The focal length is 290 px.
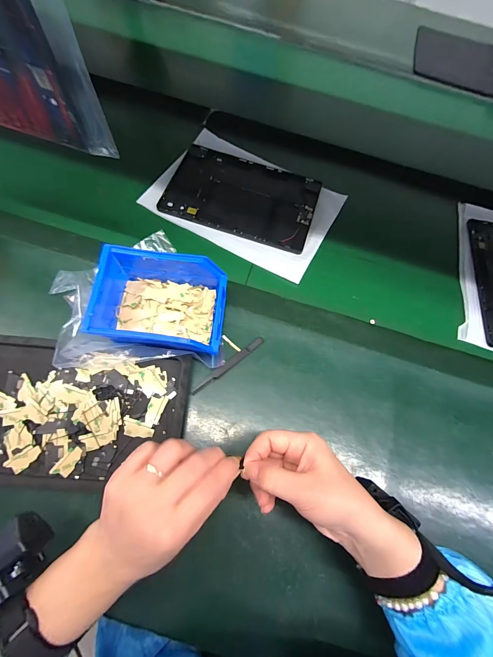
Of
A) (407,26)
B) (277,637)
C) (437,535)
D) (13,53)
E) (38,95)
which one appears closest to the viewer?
(13,53)

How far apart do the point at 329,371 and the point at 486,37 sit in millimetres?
1110

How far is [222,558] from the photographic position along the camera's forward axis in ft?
0.99

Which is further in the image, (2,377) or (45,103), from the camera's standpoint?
(2,377)

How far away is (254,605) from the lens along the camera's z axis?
28.5 centimetres

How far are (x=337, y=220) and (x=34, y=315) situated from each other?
0.48 metres

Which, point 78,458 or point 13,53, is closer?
point 13,53

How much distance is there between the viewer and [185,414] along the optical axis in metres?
0.34

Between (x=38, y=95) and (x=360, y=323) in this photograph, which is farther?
(x=360, y=323)

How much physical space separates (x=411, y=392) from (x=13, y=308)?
54.3 centimetres

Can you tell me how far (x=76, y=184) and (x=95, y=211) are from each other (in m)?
0.06

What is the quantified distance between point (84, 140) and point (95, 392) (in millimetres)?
255

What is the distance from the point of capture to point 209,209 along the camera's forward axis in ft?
1.58

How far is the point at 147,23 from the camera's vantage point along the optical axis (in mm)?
776

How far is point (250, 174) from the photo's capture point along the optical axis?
52.2 cm

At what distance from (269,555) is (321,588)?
0.06m

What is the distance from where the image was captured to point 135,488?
0.20 m

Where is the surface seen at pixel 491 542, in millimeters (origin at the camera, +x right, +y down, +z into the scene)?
(274, 240, 309)

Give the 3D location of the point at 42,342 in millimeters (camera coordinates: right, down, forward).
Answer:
(-248, 19, 357)

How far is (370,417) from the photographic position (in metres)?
0.36

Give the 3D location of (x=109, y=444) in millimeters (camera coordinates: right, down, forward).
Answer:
(-152, 129, 318)

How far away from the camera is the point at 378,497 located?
0.928ft

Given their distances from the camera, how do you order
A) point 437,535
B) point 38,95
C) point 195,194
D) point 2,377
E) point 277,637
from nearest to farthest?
1. point 38,95
2. point 277,637
3. point 437,535
4. point 2,377
5. point 195,194
